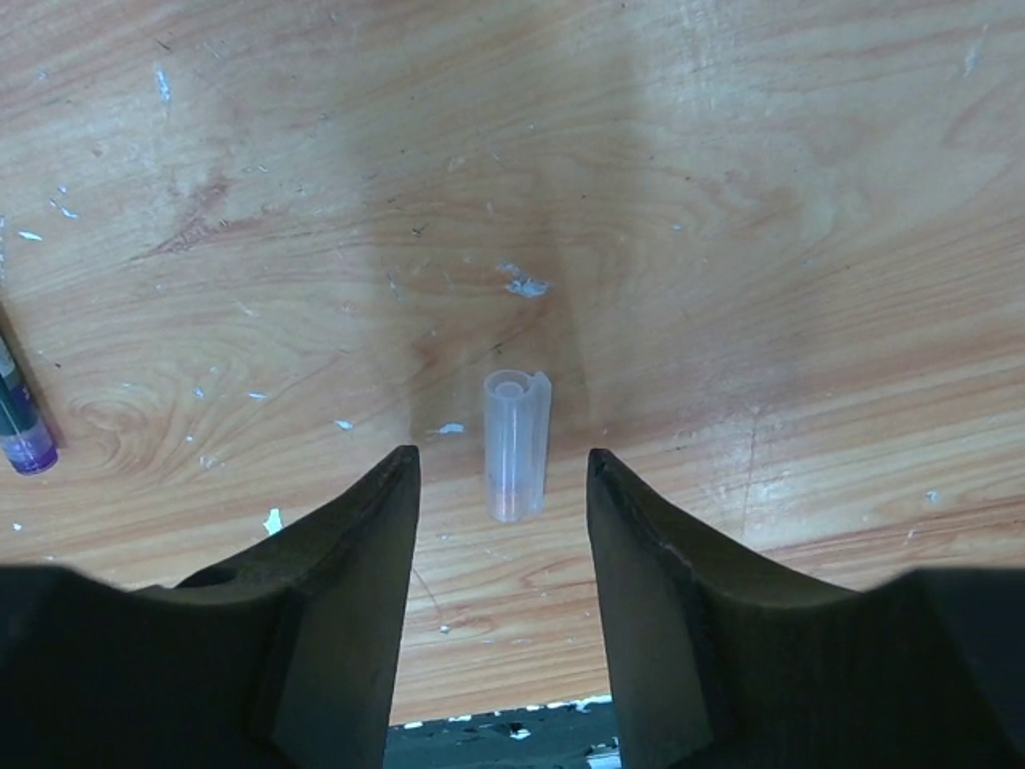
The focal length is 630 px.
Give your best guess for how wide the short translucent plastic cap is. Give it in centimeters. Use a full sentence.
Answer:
In reality, the short translucent plastic cap is 1.5 centimetres wide.
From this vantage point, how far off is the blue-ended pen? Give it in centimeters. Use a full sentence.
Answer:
The camera is separated from the blue-ended pen by 14.9 centimetres.
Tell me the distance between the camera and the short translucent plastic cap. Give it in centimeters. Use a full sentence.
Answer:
Seen from the camera, the short translucent plastic cap lies at a depth of 14.0 centimetres.
